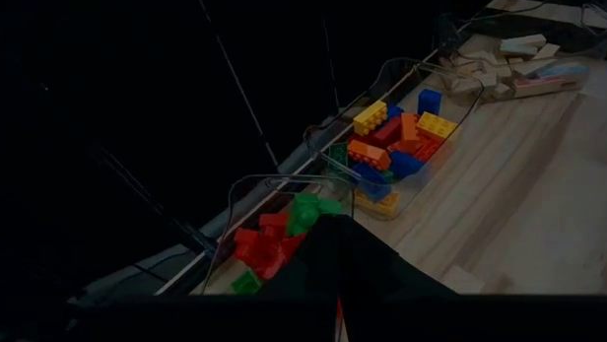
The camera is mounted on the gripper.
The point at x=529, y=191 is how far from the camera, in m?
It's 0.465 m away.

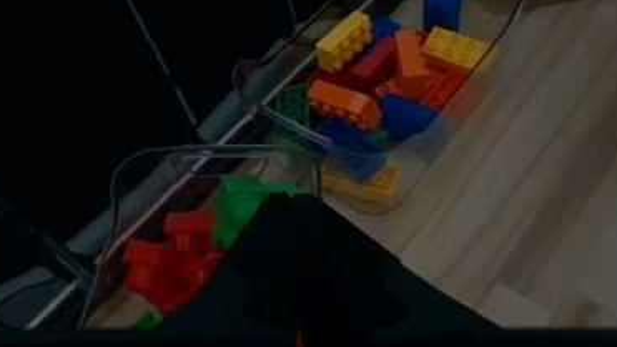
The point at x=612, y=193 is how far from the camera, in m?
It's 0.481 m away.

